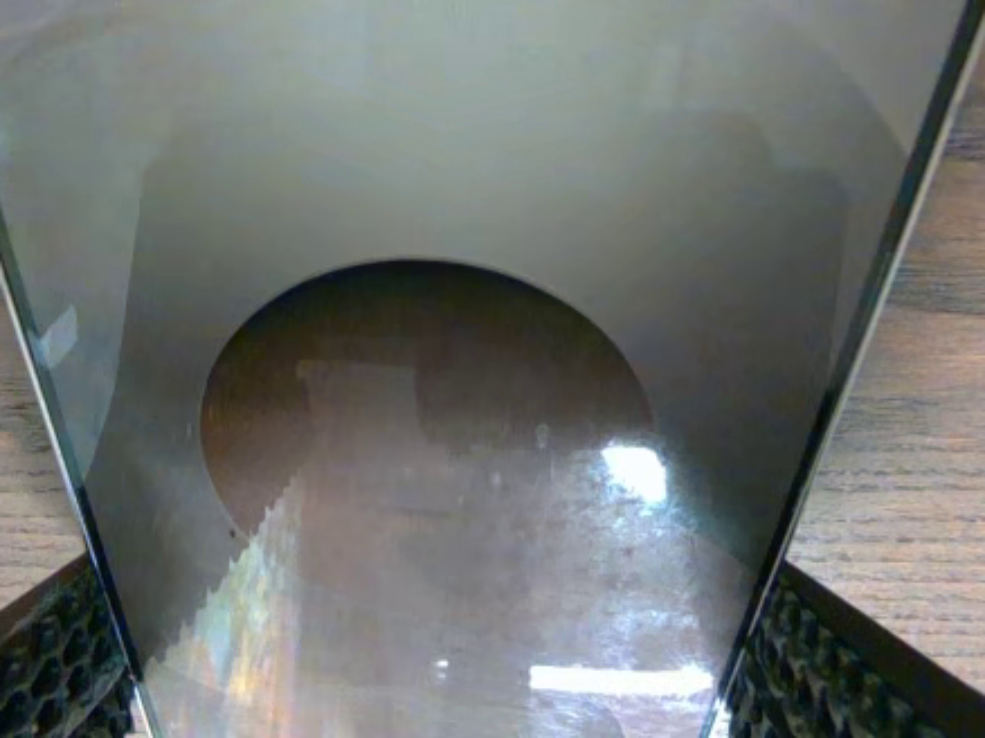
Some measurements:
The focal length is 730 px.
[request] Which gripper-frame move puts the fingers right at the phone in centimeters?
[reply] right 0.1 centimeters, up 5.5 centimeters, back 0.7 centimeters
